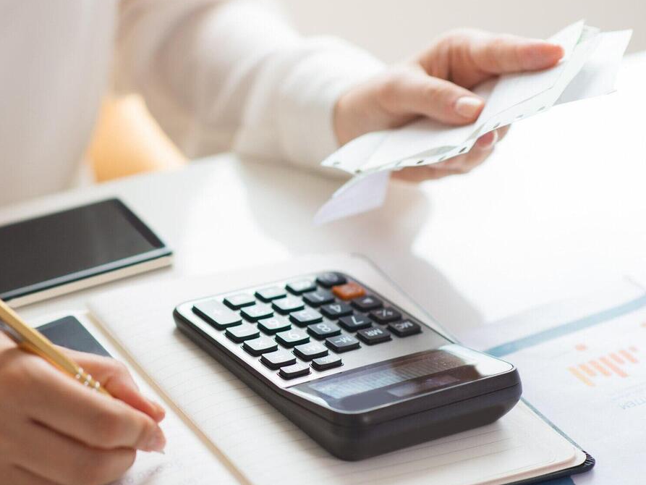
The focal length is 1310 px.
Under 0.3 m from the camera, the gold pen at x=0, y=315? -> no
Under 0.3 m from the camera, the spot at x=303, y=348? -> no
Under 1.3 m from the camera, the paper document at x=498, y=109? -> yes
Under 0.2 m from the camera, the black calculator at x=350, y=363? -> no
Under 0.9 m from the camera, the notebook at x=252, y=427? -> yes
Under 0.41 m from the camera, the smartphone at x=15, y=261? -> no
